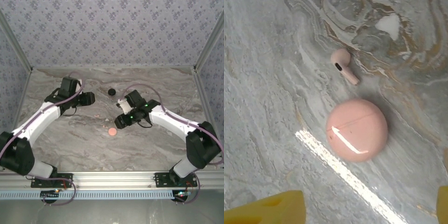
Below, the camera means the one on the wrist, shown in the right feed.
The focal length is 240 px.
- Judging from the image, how far is the white fleck at pixel (387,24) from the charging case at pixel (357,130)? Measure in meters.
- Around 0.088 m.
- Judging from the image, how far is the spot at (331,77) from the spot at (384,178)? Measure in meters.
- Around 0.096 m.
- Judging from the image, how far is the spot at (426,196) from the spot at (257,99)? Measure in meters.
- Around 0.178 m.
